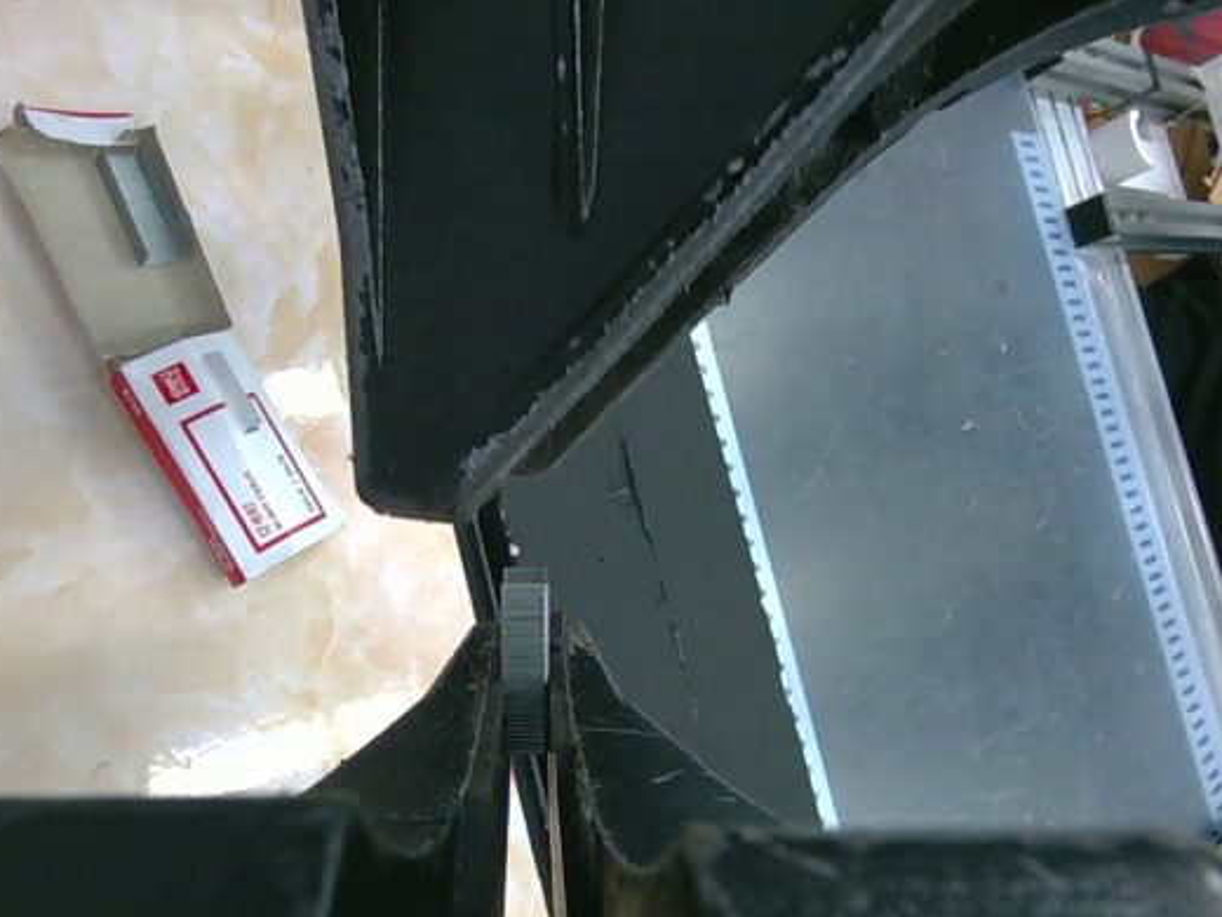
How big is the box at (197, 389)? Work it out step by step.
True span: about 14.8 cm
Endpoints: (60, 111), (282, 560)
Apparent span = sqrt((282 - 60)^2 + (560 - 111)^2) = 501 px
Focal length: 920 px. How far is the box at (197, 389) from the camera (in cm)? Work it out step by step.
Depth = focal length * true span / apparent span = 920 * 14.8 / 501 = 27.2 cm
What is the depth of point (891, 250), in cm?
50.2
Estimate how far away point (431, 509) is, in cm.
10.0
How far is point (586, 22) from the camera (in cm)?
8.1
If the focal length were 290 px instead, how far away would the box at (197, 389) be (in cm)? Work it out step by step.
Depth = focal length * true span / apparent span = 290 * 14.8 / 501 = 8.6 cm
